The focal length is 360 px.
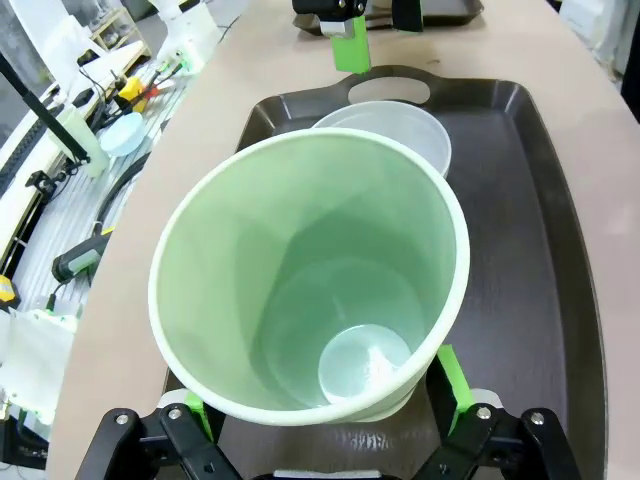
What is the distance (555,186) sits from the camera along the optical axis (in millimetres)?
243

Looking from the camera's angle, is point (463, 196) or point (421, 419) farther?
point (463, 196)

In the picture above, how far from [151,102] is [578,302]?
949mm

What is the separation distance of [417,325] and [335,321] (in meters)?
0.044

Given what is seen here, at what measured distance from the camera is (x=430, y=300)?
123 mm

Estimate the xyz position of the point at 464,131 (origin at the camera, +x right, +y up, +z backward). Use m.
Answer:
(0.132, 0.111, -0.315)

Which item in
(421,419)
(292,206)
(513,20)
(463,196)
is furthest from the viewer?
(513,20)

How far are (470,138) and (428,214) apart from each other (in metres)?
0.248

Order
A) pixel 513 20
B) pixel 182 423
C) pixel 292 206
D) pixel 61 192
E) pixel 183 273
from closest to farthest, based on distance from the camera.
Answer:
pixel 182 423
pixel 183 273
pixel 292 206
pixel 513 20
pixel 61 192

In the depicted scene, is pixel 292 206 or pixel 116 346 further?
pixel 116 346

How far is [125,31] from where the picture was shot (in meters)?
2.564

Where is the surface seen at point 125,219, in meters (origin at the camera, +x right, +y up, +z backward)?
(-0.226, 0.033, -0.368)

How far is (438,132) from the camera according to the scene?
0.822 feet

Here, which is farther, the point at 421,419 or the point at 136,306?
the point at 136,306

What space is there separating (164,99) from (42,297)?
544 millimetres

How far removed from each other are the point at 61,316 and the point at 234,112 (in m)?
0.415

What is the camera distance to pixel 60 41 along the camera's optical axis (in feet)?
2.187

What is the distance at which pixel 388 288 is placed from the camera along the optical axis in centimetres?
15.3

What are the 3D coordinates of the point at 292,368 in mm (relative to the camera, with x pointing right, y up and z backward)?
(-15, -57, -164)

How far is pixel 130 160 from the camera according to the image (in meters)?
0.685

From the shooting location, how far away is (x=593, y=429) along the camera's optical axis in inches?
6.07

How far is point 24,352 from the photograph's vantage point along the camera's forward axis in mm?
344

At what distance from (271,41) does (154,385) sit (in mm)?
513
